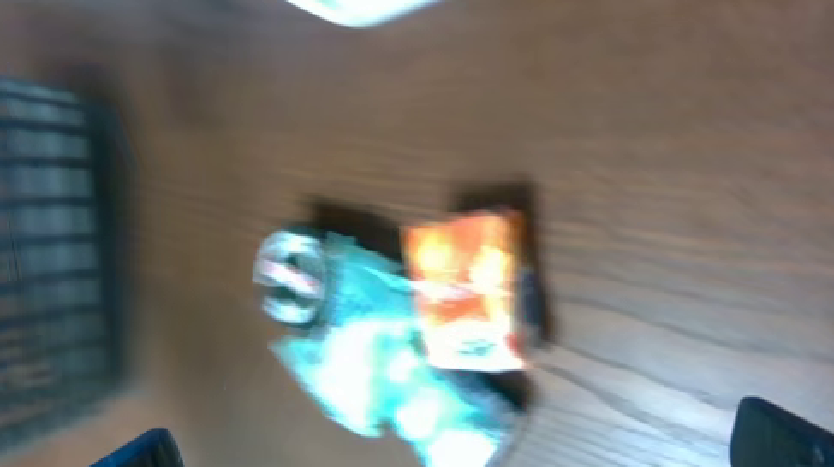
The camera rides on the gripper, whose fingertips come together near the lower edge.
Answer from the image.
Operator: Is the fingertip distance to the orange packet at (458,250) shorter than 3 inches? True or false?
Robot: False
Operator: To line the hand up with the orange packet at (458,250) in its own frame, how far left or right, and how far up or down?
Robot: 0.3 inches to the right; 1.4 inches down
